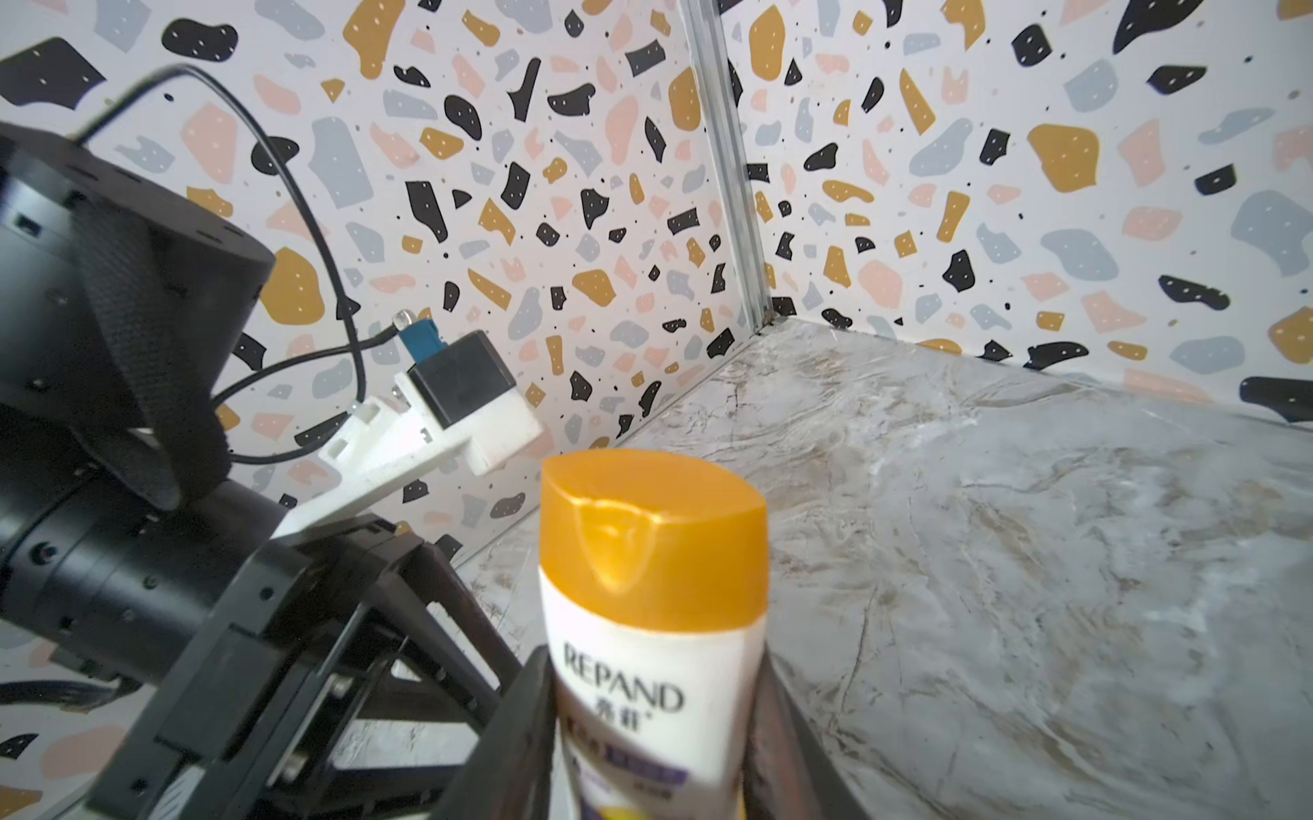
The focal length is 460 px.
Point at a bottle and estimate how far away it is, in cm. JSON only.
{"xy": [653, 637], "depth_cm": 6.5}
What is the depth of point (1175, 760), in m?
0.23
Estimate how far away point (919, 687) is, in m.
0.29
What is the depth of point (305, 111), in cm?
41.1
